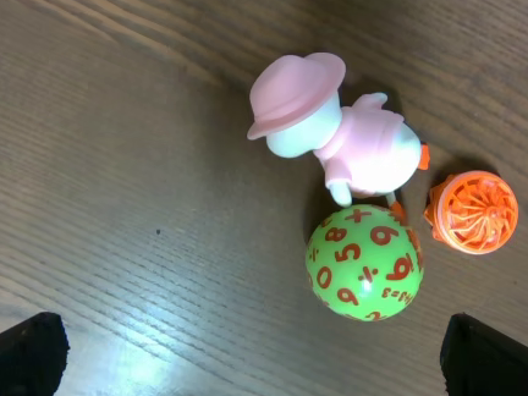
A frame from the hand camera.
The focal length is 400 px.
Query: How far sideways must you move the gripper to be aligned with the pink toy near (370, 153)? Roughly is fine.
Result: Best guess: 0.07m right.
Query: Quick one: fingertip distance to the orange toy near (471, 213)? Roughly is fine.
Result: The orange toy near (471, 213) is 0.20m away.
Query: Given the gripper's current pointing direction, how far ahead of the fingertips is the pink toy near (370, 153)? Roughly is fine.
Result: 0.14m more.
